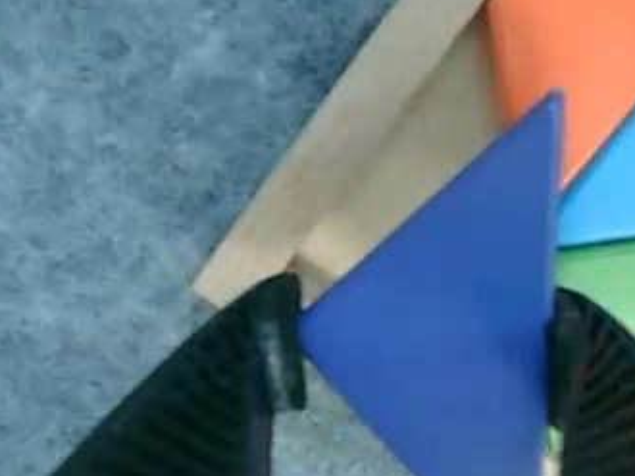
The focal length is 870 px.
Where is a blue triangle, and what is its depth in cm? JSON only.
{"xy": [430, 340], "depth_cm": 11.1}
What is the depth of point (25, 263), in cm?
14.2
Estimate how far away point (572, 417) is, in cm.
9.7
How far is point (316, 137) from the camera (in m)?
0.125
